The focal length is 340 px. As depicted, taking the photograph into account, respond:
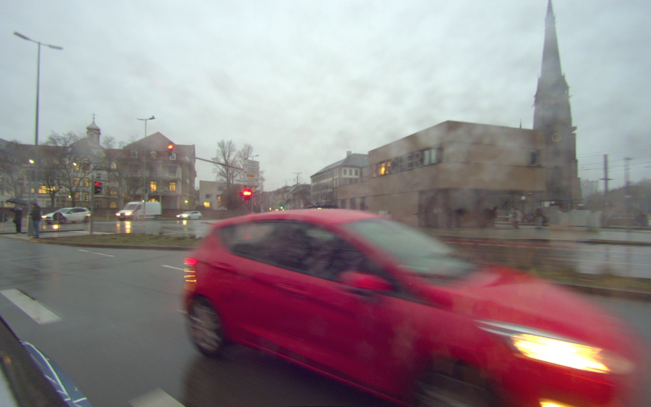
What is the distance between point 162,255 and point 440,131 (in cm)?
2040

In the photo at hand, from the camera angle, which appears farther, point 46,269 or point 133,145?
point 133,145

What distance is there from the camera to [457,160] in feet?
78.3

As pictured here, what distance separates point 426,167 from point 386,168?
6307 millimetres

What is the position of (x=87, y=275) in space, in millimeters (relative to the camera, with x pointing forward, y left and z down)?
(7456, 5130, 1563)

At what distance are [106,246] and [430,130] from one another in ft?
72.0

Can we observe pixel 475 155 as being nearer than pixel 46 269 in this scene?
No

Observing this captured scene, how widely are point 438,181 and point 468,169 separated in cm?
213

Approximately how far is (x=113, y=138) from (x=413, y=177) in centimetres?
7747

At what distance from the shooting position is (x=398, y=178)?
29939mm

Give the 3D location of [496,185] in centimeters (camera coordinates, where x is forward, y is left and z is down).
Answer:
(2484, -1296, -122)

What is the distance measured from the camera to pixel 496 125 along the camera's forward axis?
2509 centimetres

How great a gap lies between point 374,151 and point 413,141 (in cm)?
690

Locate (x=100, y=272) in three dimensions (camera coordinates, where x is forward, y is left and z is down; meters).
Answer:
(8.12, 5.28, 1.63)

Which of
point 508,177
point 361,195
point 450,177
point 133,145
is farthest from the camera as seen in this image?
point 133,145

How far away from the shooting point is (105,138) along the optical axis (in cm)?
7917

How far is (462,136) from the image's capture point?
2413 cm

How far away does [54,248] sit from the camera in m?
13.0

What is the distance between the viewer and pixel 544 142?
26376mm

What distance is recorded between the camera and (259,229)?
10.8 feet

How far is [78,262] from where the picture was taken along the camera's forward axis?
9.69 metres

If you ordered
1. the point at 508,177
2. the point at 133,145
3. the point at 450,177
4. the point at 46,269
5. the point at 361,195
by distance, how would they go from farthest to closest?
the point at 133,145 > the point at 361,195 > the point at 508,177 > the point at 450,177 > the point at 46,269

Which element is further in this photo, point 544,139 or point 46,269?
point 544,139
